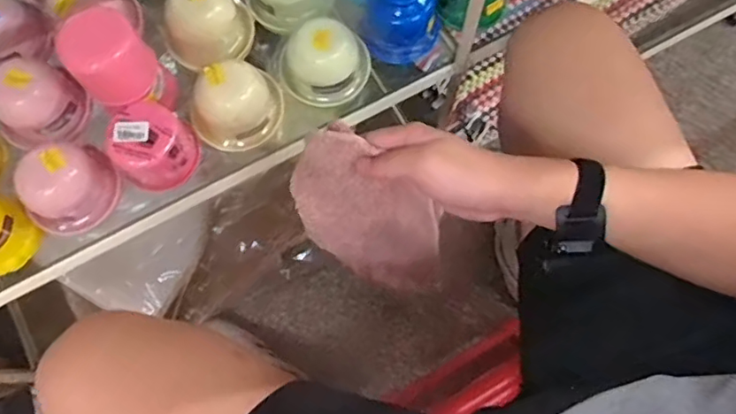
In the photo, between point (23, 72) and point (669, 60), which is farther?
point (669, 60)

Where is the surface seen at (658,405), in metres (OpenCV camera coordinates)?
(0.205, 0.140, 0.406)

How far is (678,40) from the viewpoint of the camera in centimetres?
113.9

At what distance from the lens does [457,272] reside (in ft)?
3.404

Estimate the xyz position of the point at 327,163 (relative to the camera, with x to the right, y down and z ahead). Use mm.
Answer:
(-34, -37, 479)

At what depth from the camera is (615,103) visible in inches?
20.99

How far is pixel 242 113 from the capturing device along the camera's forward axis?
0.558m

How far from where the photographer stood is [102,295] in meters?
0.825

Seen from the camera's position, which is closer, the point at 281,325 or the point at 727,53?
the point at 281,325

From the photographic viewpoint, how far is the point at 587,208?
0.433 m

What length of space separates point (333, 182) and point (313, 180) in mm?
22

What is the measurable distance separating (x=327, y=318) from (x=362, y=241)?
48.9cm

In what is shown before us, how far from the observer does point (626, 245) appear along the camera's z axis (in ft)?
1.478

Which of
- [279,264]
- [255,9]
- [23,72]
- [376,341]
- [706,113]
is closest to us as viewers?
[23,72]

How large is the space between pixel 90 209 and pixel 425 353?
0.635 meters

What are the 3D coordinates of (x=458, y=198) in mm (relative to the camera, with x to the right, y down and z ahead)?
(69, -6, 437)

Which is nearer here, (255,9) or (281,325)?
(255,9)

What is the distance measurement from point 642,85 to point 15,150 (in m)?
0.638

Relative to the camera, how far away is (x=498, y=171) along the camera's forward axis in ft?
1.411

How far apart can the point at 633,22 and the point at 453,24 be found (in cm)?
58.9

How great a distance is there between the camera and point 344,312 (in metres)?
1.026

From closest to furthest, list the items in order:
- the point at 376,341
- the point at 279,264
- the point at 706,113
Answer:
1. the point at 279,264
2. the point at 376,341
3. the point at 706,113

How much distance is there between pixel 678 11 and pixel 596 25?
0.696m
